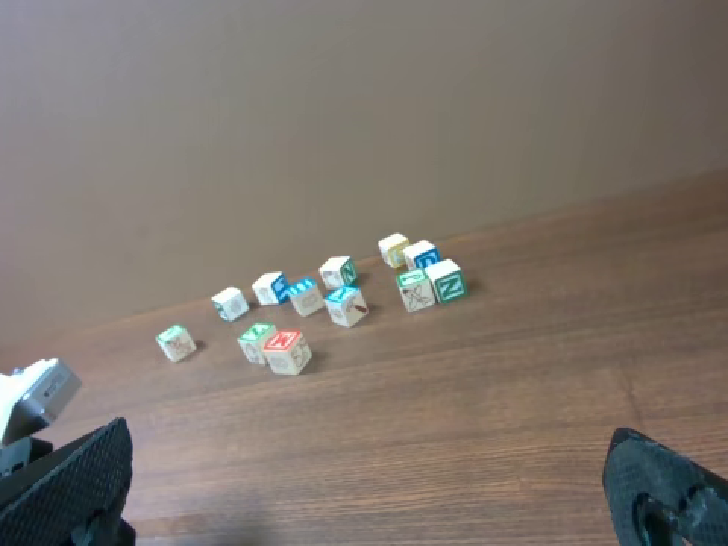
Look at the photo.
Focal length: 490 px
right shift needed to reach the pale wooden cube near <287, 351>? Reply YES or NO.
NO
What's the approach distance from the fingertips to the pale wooden cube near <287, 351> (inches)? Round it.
About 12 in
Would moving the gripper 6 in in its pointing direction leave it still before the small wooden cube near <414, 287>? Reply YES or NO.
YES
